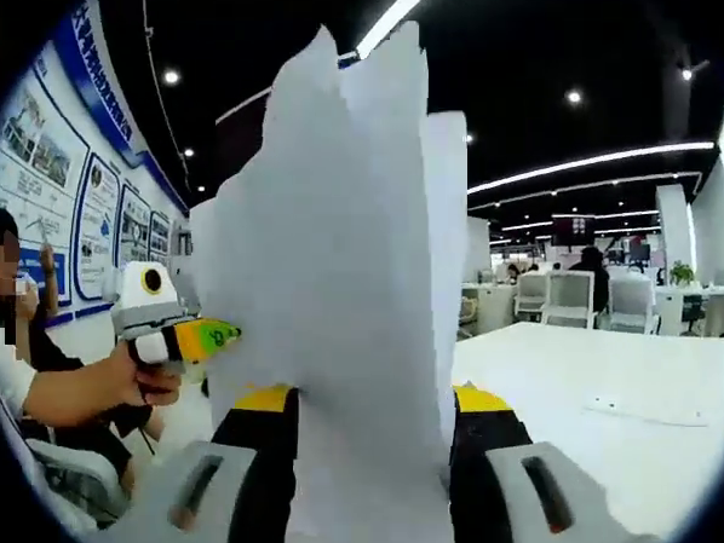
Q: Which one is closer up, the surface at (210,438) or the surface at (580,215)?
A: the surface at (210,438)
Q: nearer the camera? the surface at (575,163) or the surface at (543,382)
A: the surface at (543,382)
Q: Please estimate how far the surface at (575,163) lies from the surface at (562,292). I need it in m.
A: 2.54 m
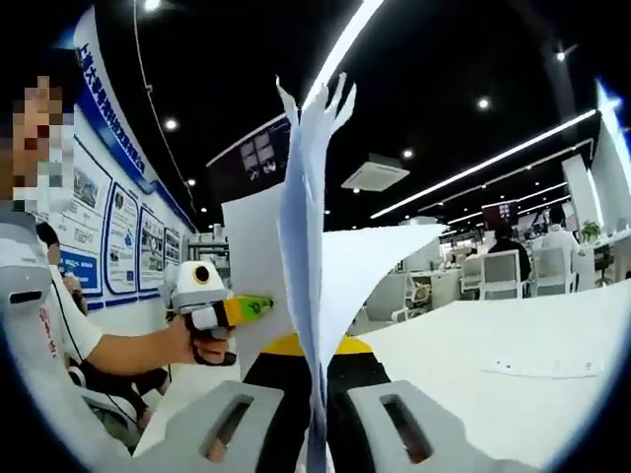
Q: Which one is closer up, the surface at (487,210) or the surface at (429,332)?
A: the surface at (429,332)
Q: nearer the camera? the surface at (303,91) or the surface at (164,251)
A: the surface at (303,91)
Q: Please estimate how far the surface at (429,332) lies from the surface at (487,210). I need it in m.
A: 2.50 m
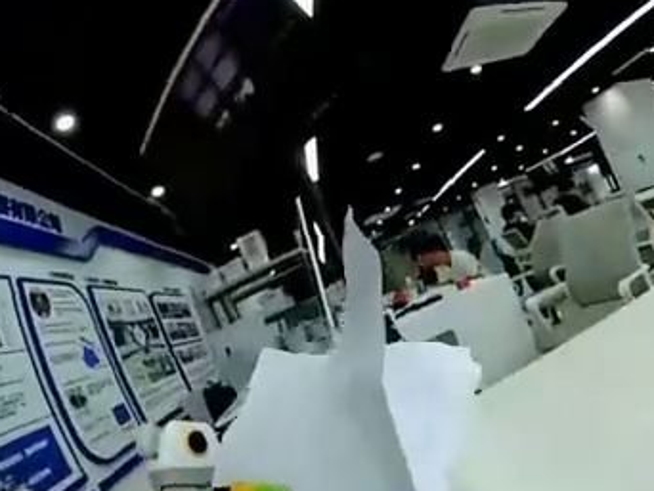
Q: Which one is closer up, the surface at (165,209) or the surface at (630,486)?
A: the surface at (630,486)
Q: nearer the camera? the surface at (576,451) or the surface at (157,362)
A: the surface at (576,451)
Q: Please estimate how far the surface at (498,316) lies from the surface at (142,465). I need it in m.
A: 2.25 m
